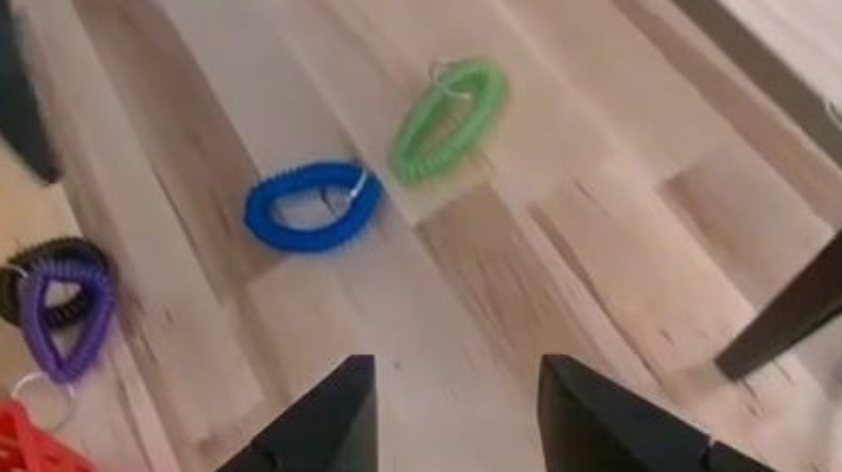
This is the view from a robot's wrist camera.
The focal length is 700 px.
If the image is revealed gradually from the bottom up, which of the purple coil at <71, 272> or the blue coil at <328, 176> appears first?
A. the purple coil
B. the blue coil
A.
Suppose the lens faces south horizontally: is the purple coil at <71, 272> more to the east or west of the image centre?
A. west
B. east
B.
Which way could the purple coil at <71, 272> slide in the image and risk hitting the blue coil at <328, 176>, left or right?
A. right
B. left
A.
